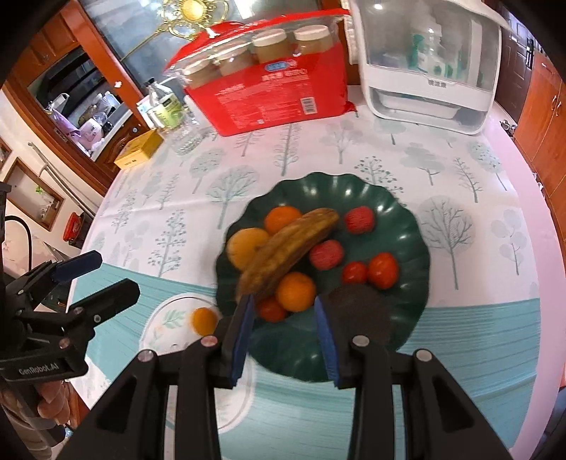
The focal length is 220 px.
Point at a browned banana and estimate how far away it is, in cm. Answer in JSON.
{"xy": [290, 244], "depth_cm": 19.4}
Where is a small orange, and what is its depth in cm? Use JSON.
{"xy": [204, 320], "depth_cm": 22.8}
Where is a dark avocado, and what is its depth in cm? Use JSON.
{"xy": [357, 304], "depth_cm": 16.5}
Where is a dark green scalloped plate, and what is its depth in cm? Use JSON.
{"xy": [399, 226], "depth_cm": 21.8}
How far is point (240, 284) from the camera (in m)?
0.196
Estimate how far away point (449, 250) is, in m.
0.206
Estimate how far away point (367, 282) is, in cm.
20.7
